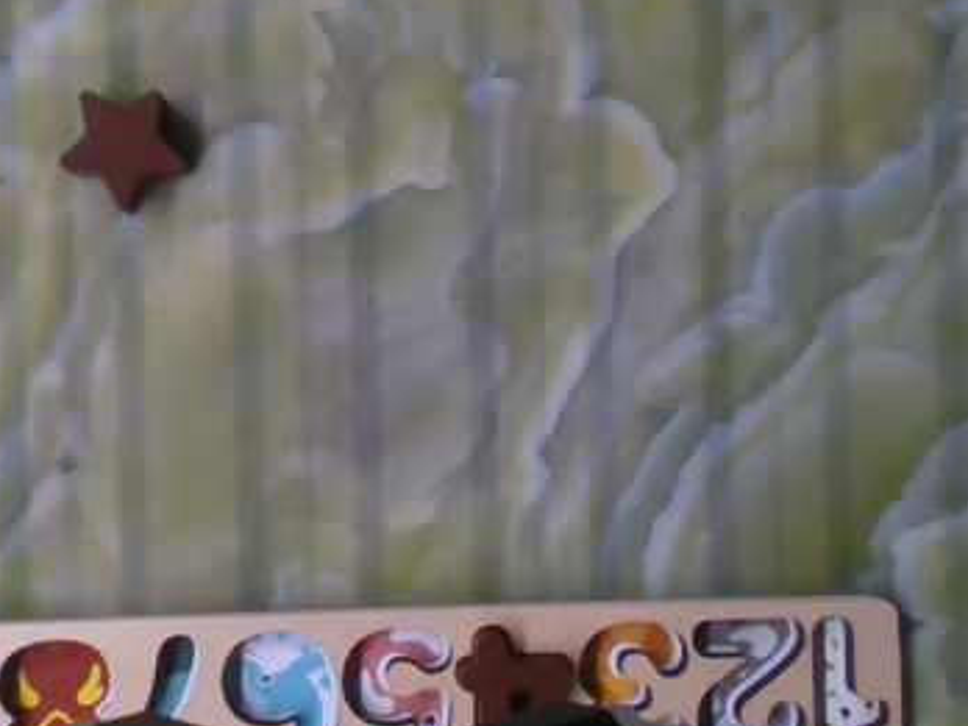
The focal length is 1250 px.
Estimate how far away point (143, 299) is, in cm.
42.2
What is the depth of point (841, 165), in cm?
42.6
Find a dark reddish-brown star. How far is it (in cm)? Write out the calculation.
Pixel: (123, 154)
Edges: (68, 152), (173, 152)
Size in the image = 173 - 68 = 105 px
Physical size ≈ 3.5 cm
Depth = focal length · physical size / size in the image = 1250 · 3.5 / 105 = 41.7 cm
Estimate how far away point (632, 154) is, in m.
0.425
